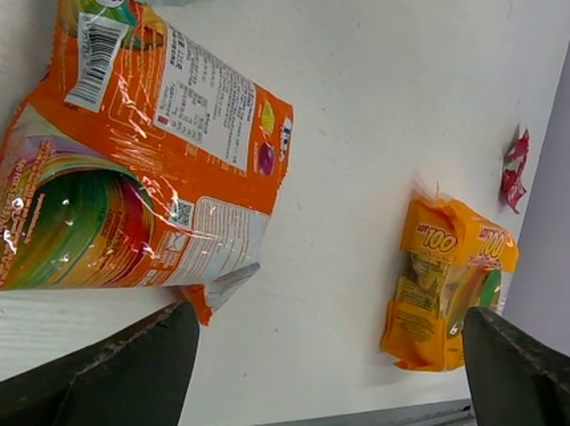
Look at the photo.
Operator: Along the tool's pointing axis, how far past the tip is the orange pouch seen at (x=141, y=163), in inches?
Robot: 3.0 in
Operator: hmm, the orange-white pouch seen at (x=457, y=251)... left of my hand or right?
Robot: right
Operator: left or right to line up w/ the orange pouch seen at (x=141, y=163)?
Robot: left
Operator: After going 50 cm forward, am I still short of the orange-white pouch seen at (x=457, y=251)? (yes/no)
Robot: no
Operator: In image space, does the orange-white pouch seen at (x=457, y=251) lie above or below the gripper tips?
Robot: above
